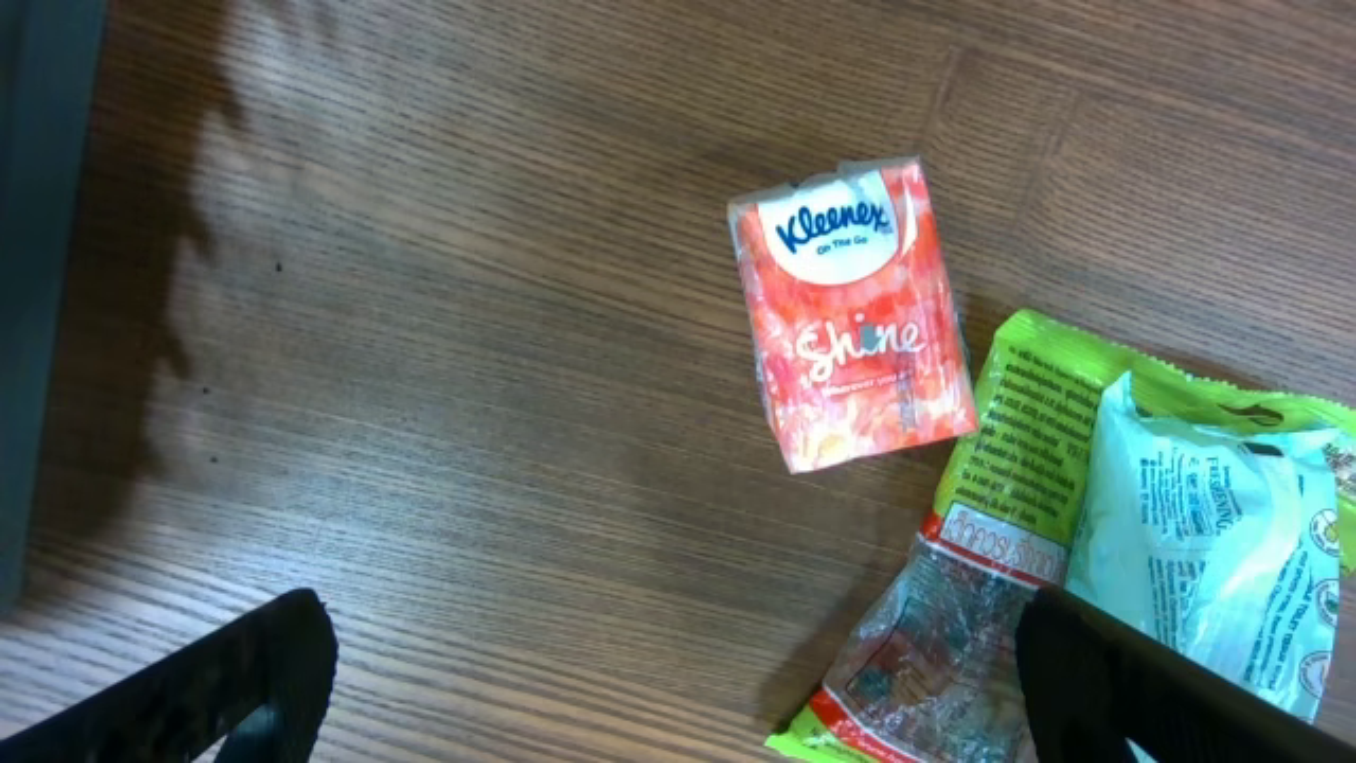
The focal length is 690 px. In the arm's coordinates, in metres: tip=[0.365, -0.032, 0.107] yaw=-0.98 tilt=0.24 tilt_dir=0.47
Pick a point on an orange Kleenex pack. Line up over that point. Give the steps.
Orange Kleenex pack: at (859, 352)
Spot straight below the gripper: (666, 406)
Gap right in the image ≈ 0.050 m
Gap up in the image ≈ 0.023 m
Image right, in the arm's axes = (cos(yaw), sin(yaw)) = (cos(-0.98), sin(-0.98)) = (0.557, -0.830)
Image up, in the arm's axes = (-sin(yaw), cos(yaw)) = (0.830, 0.557)
Move = gap right * image right + gap up * image up = 0.050 * (0.557, -0.830) + 0.023 * (0.830, 0.557) = (0.047, -0.029) m
Target = tip + move = (0.365, -0.032) + (0.047, -0.029) = (0.412, -0.061) m
Distance to move = sqrt(0.047^2 + (-0.029)^2) = 0.055 m
Lined up to begin with (within 0.02 m)? 0.055 >= 0.02, so no
